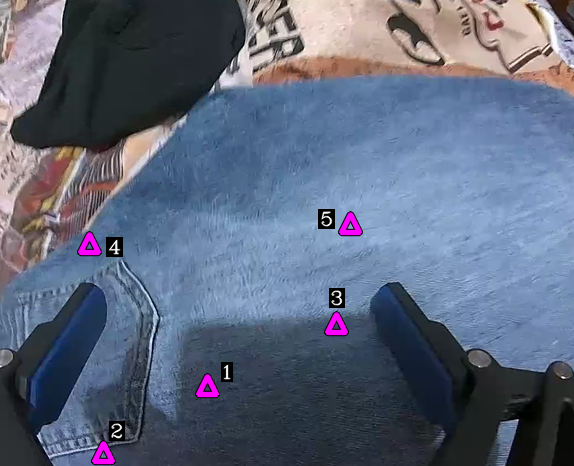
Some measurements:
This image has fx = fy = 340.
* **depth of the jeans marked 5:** 0.142 m.
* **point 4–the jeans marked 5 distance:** 0.159 m.
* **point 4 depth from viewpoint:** 0.191 m.
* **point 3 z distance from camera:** 0.123 m.
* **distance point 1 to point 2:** 0.076 m.
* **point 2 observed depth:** 0.125 m.
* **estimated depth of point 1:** 0.124 m.
